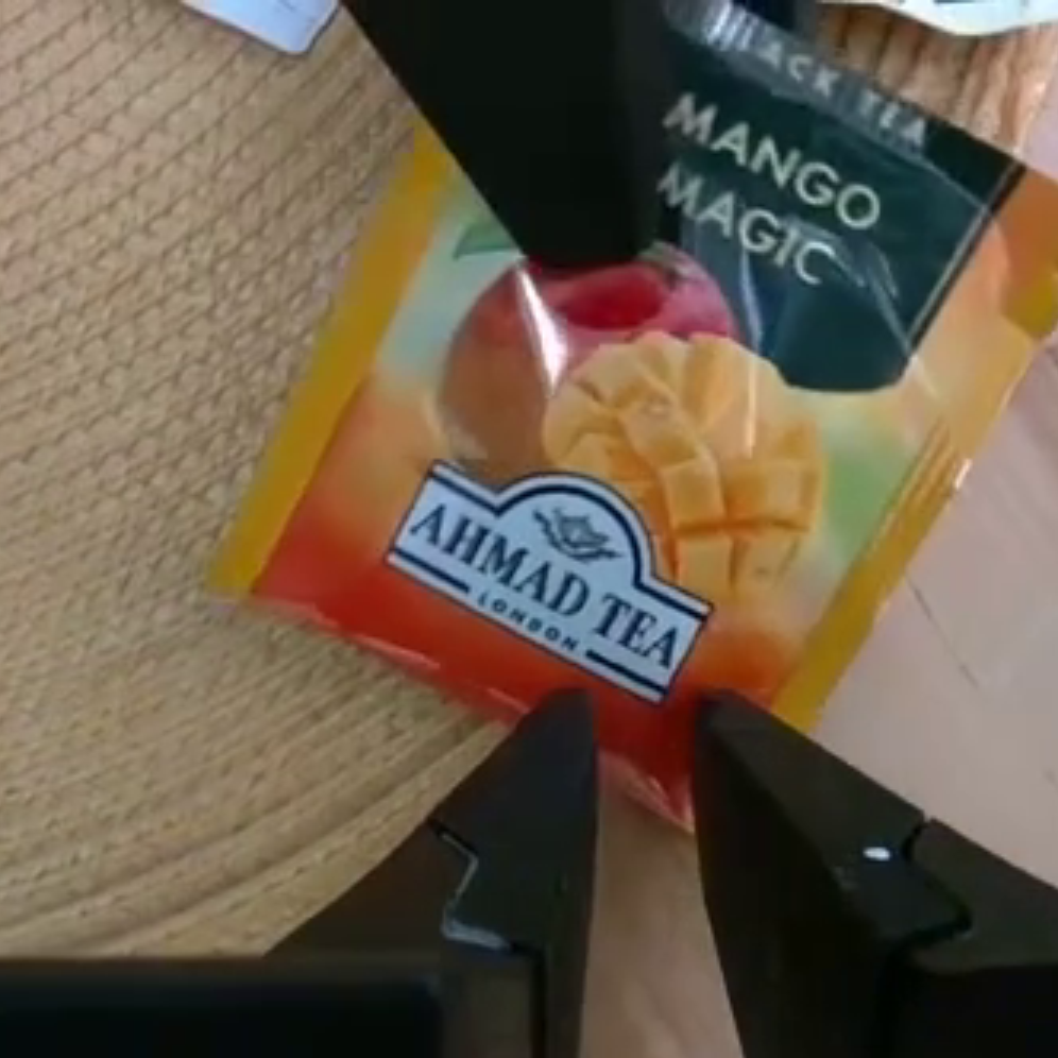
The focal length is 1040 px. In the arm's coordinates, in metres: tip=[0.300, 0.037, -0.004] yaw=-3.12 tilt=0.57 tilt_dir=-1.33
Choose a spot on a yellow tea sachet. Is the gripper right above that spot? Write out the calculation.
Yellow tea sachet: at (613, 466)
Spot straight below the gripper: (658, 749)
Offset right in the image ≈ -0.003 m
Offset up in the image ≈ 0.028 m
Image right, in the arm's axes = (cos(yaw), sin(yaw)) = (cos(-3.12), sin(-3.12)) = (-1.000, -0.022)
Image up, in the arm's axes = (-sin(yaw), cos(yaw)) = (0.022, -1.000)
Move = offset right · image right + offset up · image up = -0.003 · (-1.000, -0.022) + 0.028 · (0.022, -1.000) = (0.004, -0.028) m
Goal = tip + move = (0.300, 0.037) + (0.004, -0.028) = (0.304, 0.009) m
Length of the move = √(0.004² + (-0.028)²) = 0.028 m
Lined up (within 0.02 m)? 0.028 ≥ 0.02, so no
